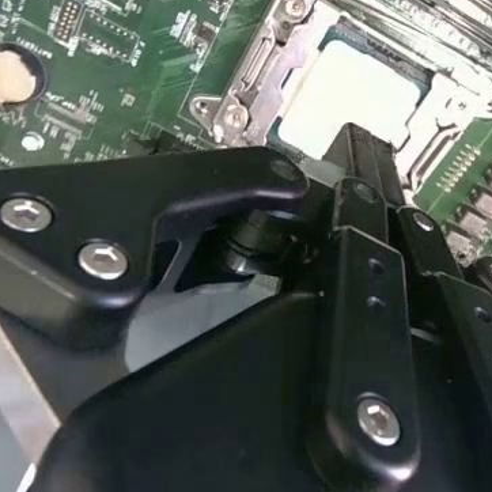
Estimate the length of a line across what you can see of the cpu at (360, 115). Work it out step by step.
True size ≈ 4.7 cm
Opposite edges: (292, 81), (404, 137)
Size in pixels = √((404 − 292)² + (137 − 81)²) = 125 px
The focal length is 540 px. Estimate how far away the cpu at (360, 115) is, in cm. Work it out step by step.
Distance from the camera = focal length × true size / size in pixels = 540 × 4.7 / 125 = 20.3 cm
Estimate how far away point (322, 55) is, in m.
0.189
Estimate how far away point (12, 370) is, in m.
0.065
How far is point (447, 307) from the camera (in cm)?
9.2
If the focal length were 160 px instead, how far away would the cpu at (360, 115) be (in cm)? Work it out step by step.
Distance from the camera = focal length × true size / size in pixels = 160 × 4.7 / 125 = 6.0 cm
